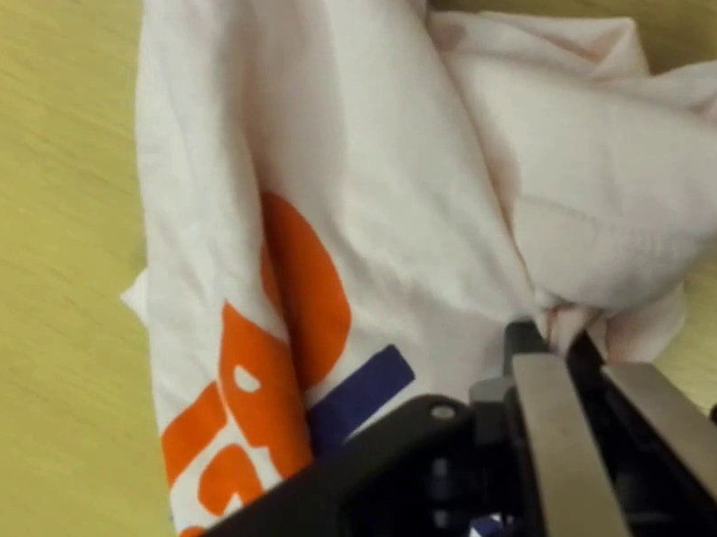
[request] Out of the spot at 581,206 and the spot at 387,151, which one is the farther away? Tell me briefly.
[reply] The spot at 387,151 is the farther one.
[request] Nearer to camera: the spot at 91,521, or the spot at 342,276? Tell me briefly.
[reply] The spot at 342,276, it seems.
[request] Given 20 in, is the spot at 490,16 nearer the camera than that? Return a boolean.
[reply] true
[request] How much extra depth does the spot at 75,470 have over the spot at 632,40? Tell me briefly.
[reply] That's about 7.9 in.
